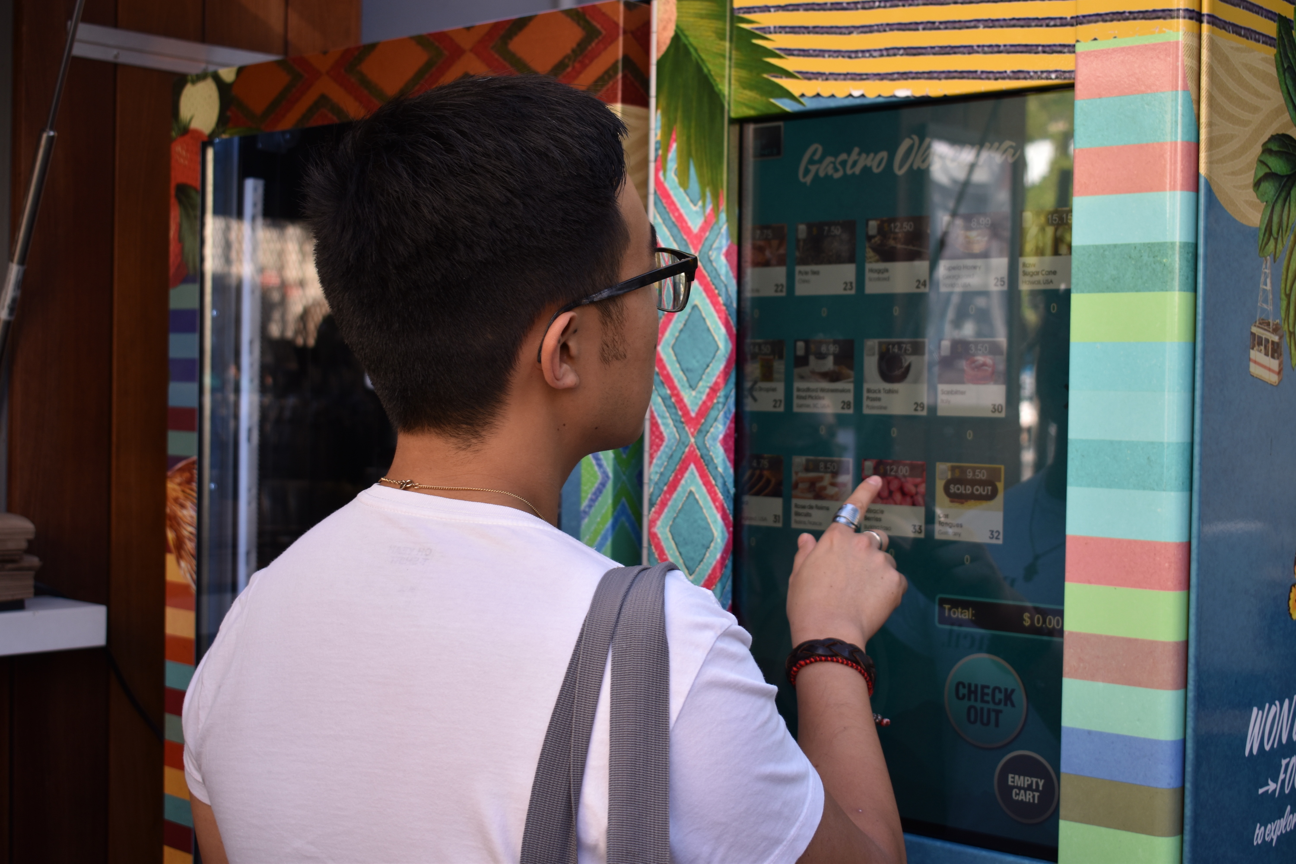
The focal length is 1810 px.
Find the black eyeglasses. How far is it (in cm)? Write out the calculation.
Location: (662, 275)
Edge pixels: (544, 328), (696, 266)
Size in the image = √((696 − 544)² + (328 − 266)²) = 164 px
Actual size ≈ 11.2 cm
Distance = focal length × actual size ÷ size in the image = 1810 × 11.2 ÷ 164 = 123.6 cm
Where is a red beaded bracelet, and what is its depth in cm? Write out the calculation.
Location: (832, 659)
Edge pixels: (788, 667), (872, 674)
Size in the image = √((872 − 788)² + (674 − 667)²) = 84 px
Actual size ≈ 5.7 cm
Distance = focal length × actual size ÷ size in the image = 1810 × 5.7 ÷ 84 = 122.8 cm
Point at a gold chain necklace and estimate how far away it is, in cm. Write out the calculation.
Location: (458, 490)
Edge pixels: (379, 478), (543, 517)
Size in the image = √((543 − 379)² + (517 − 478)²) = 169 px
Actual size ≈ 10.6 cm
Distance = focal length × actual size ÷ size in the image = 1810 × 10.6 ÷ 169 = 113.5 cm
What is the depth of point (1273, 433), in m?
1.502
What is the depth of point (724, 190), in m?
1.689
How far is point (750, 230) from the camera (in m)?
1.711
